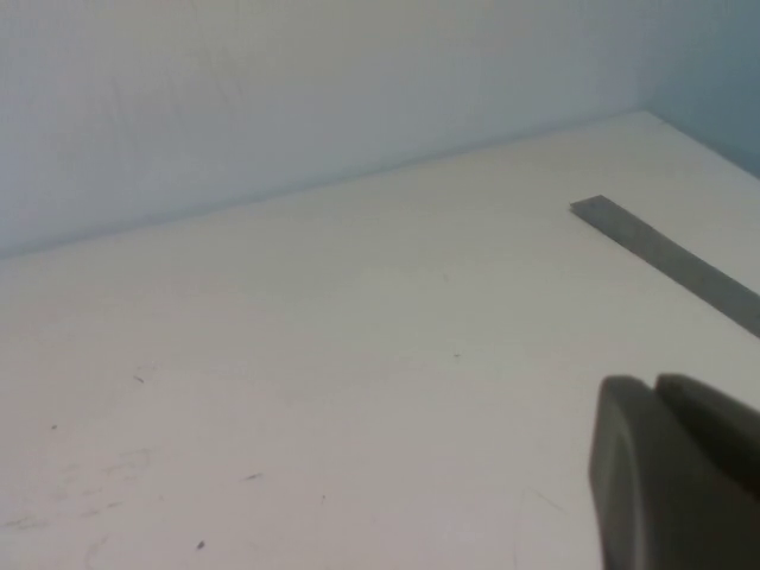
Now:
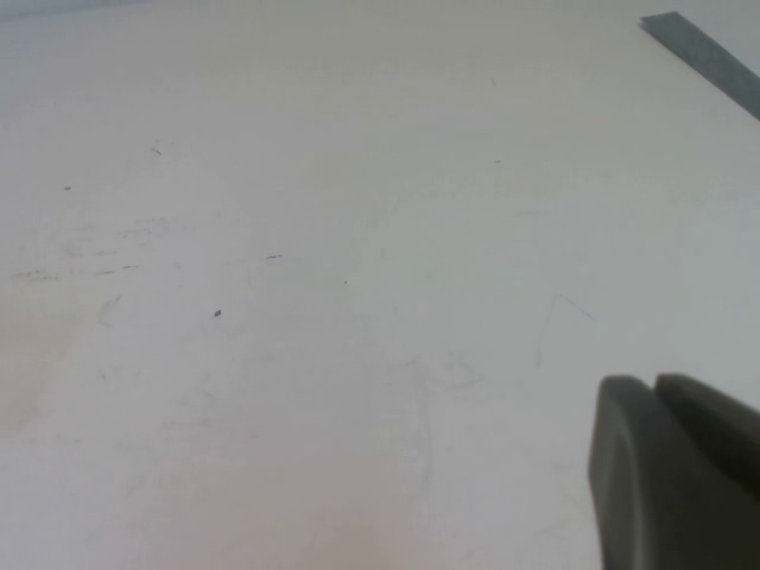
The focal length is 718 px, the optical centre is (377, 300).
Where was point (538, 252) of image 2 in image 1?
[503, 443]
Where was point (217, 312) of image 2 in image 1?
[200, 544]
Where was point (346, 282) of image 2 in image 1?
[323, 495]
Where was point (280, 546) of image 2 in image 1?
out of view
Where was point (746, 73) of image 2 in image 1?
[671, 245]
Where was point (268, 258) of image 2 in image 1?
[248, 478]
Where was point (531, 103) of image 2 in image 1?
[481, 295]
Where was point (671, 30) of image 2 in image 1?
[599, 212]
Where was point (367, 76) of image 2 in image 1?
[331, 283]
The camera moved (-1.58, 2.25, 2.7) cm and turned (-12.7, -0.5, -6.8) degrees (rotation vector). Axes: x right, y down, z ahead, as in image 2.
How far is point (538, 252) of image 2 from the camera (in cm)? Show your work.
In image 1: (503, 443)
Lens distortion: small
Without the rotation = (503, 443) rotated by (12.7, 0.5, 6.8) degrees = (499, 296)
Shift in y = 296 - 252 = 44 px
Pixels from centre = 296 - 300 = -4 px
Depth = (focal length · move down - pixels from centre · move ahead) / shift = (718 · 2.25 - (-4) · 2.7) / 44 = (1615.5 - (-10.8)) / 44 = 1626.3 / 44 = 37.0 cm
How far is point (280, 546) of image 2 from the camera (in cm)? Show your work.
In image 1: out of view, so can't triangulate
Estimated depth ≈ 26.3 cm
